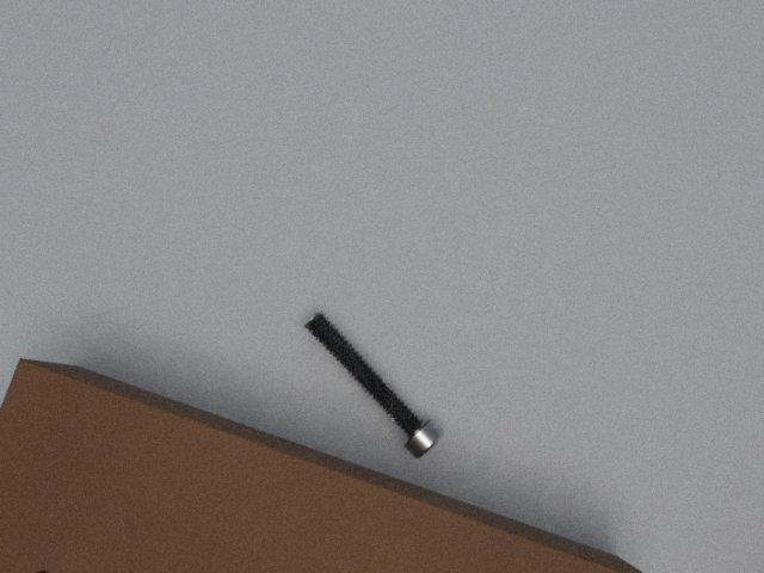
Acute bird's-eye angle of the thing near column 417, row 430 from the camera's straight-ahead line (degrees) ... 43 deg
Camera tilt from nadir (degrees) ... 7 deg
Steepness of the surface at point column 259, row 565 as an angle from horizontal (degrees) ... 0 deg
